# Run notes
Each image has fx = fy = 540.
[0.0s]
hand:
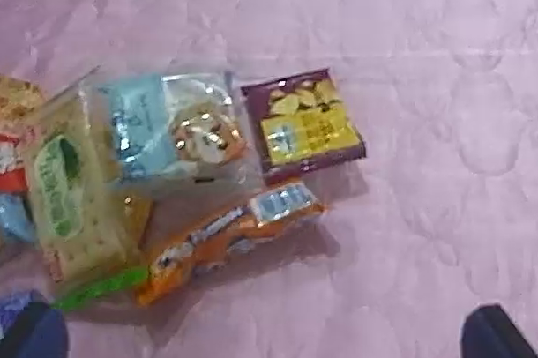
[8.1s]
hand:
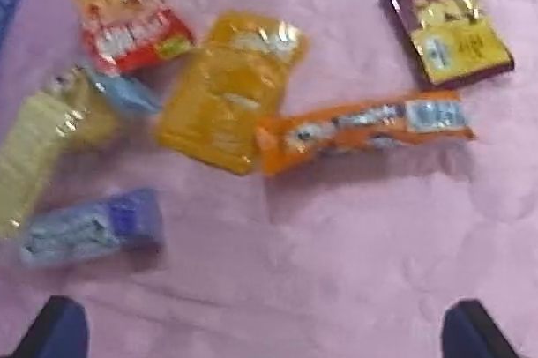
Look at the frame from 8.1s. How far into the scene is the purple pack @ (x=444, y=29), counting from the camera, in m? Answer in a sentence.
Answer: From the lens, the purple pack @ (x=444, y=29) is about 0.270 m away.
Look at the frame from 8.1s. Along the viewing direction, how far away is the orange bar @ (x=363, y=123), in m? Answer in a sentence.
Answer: Along the camera's viewing axis, the orange bar @ (x=363, y=123) is 0.252 m out.
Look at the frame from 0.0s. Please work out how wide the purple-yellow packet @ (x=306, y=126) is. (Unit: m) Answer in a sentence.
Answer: A gripper closing on the purple-yellow packet @ (x=306, y=126) needs an opening of about 0.052 m.
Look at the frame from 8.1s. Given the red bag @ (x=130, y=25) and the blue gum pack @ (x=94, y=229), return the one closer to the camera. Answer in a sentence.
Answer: Depth-wise, of the red bag @ (x=130, y=25) and the blue gum pack @ (x=94, y=229), the nearer is the blue gum pack.
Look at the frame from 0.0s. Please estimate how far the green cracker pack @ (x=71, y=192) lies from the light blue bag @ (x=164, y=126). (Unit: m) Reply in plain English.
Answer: Straight-line distance, the green cracker pack @ (x=71, y=192) to the light blue bag @ (x=164, y=126): 0.063 m.
